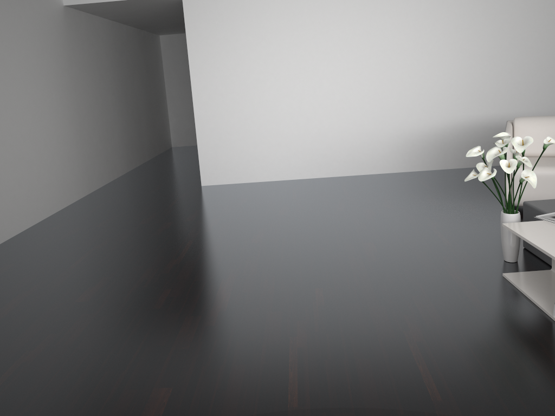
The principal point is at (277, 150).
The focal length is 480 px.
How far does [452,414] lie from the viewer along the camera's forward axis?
66.6 inches

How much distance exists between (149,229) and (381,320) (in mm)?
2463

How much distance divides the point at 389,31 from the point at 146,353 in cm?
443

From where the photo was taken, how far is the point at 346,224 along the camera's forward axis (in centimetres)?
391

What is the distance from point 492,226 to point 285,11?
327cm

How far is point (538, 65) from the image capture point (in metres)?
5.49

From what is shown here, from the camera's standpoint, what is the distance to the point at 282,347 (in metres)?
2.20

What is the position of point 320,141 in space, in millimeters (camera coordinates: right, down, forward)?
(516, -109, 5714)

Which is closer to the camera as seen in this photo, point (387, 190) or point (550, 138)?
point (550, 138)

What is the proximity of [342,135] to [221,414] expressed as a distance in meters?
4.20

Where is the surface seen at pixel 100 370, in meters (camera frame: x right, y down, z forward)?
(-0.79, 0.98, 2.13)

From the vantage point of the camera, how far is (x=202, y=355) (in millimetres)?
2186

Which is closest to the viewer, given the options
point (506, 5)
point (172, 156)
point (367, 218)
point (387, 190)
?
point (367, 218)

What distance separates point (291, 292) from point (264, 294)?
16 cm

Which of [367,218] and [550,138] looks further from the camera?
[367,218]

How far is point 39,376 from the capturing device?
2.12 meters

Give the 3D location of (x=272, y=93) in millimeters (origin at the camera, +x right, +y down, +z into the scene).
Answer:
(-61, -679, 5647)

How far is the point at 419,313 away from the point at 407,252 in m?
0.84

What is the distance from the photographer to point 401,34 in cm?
549

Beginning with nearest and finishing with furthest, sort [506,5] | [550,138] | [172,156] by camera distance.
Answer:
[550,138]
[506,5]
[172,156]

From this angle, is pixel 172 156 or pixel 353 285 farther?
pixel 172 156

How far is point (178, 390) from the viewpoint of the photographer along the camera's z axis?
6.39 feet

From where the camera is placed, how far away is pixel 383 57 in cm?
554
